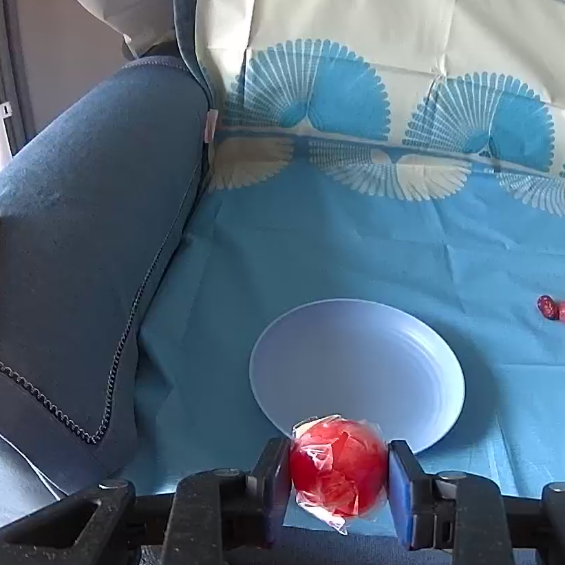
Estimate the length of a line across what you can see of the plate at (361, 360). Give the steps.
Actual size ~ 19.6 cm
Edge pixels: (251, 355), (464, 387)
Size in the image = sqrt((464 - 251)**2 + (387 - 355)**2) = 215 px
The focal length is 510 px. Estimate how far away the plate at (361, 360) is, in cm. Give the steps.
Distance = focal length * actual size / size in the image = 510 * 19.6 / 215 = 46.5 cm
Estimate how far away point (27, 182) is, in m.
0.39
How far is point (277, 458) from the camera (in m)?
0.12
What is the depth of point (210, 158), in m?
0.76
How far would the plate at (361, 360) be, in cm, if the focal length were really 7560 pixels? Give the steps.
Distance = focal length * actual size / size in the image = 7560 * 19.6 / 215 = 689.2 cm
